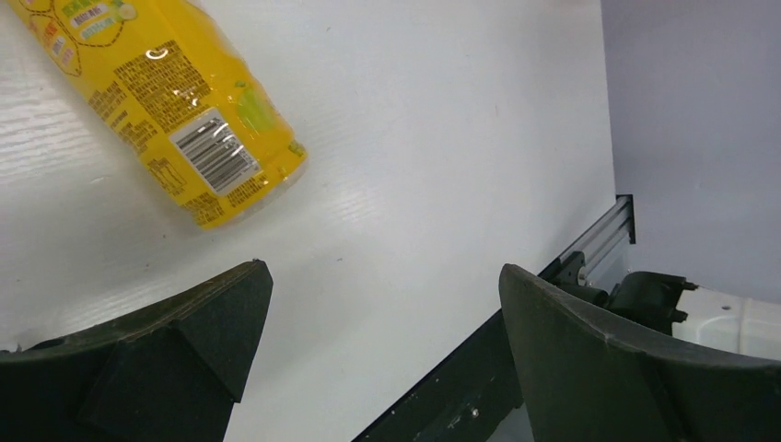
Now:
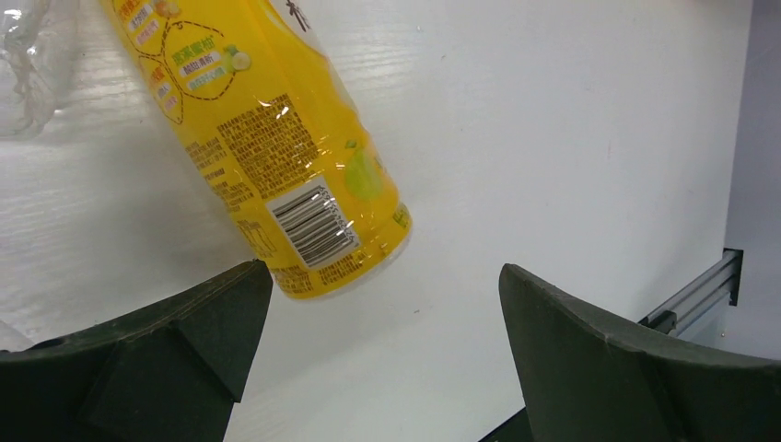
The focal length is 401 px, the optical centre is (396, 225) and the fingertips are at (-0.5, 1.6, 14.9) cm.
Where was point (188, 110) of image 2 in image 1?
[85, 60]
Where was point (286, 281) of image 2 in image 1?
[200, 212]
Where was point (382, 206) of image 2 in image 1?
[276, 138]
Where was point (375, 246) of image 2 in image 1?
[273, 169]
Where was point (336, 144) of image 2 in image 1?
[226, 83]
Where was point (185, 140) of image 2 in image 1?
[87, 92]
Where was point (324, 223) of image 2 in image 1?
[225, 150]
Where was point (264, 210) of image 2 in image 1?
[169, 143]
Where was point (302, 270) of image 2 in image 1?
[211, 196]
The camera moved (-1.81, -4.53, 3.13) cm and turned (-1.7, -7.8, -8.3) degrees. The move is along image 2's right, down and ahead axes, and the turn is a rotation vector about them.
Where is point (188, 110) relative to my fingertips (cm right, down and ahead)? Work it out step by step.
Same point in image 1: (85, 60)
Lens distortion: small
Corrected for the turn = (85, 60) rotated by (1.7, 7.8, 8.3) degrees = (186, 24)
Disparity in y = 24 - 110 = -86 px
Pixels from centre = 24 - 225 = -201 px
Depth = (focal length × move down - pixels from centre × move ahead) / disparity = (401 × (-4.53) - (-201) × 3.13) / (-86) = (-1816.53 - (-629.13)) / (-86) = -1187.4 / (-86) = 13.8 cm
Right of the camera = (x - centre x) × depth / focal length = (188 - 396) × 13.8 / 401 = -7.2 cm
Down from the camera = (y - centre y) × depth / focal length = (110 - 225) × 13.8 / 401 = -4.0 cm
From the fingertips = (right, down, depth) - fingertips = (-7.2, -4.0, 13.8) - (-0.5, 1.6, 14.9) = (-6.7, -5.6, -1.1) cm
Would closing now pinch that exact spot? no
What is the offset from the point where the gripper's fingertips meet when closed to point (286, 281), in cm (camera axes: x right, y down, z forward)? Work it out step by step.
Same point in image 1: (200, 212)
Lens distortion: small
Corrected for the turn = (200, 212) rotated by (1.7, 7.8, 8.3) degrees = (268, 178)
Disparity in y = 178 - 281 = -103 px
Pixels from centre = 178 - 225 = -47 px
Depth = (focal length × move down - pixels from centre × move ahead) / disparity = (401 × (-4.53) - (-47) × 3.13) / (-103) = (-1816.53 - (-147.11)) / (-103) = -1669.42 / (-103) = 16.2 cm
Right of the camera = (x - centre x) × depth / focal length = (286 - 396) × 16.2 / 401 = -4.4 cm
Down from the camera = (y - centre y) × depth / focal length = (281 - 225) × 16.2 / 401 = 2.3 cm
From the fingertips = (right, down, depth) - fingertips = (-4.4, 2.3, 16.2) - (-0.5, 1.6, 14.9) = (-3.9, 0.7, 1.3) cm
Would closing now pinch that exact spot? maybe
